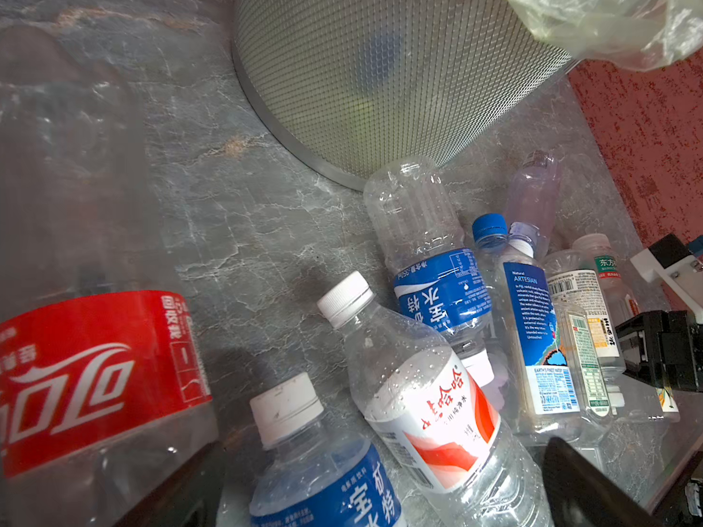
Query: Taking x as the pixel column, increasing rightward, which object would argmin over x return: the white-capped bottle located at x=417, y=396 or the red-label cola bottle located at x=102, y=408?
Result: the red-label cola bottle
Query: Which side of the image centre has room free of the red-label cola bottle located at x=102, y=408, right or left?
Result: right
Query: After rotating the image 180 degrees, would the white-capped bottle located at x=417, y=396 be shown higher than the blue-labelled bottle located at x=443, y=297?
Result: yes
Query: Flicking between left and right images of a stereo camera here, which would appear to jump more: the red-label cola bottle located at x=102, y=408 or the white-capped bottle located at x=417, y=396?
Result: the red-label cola bottle
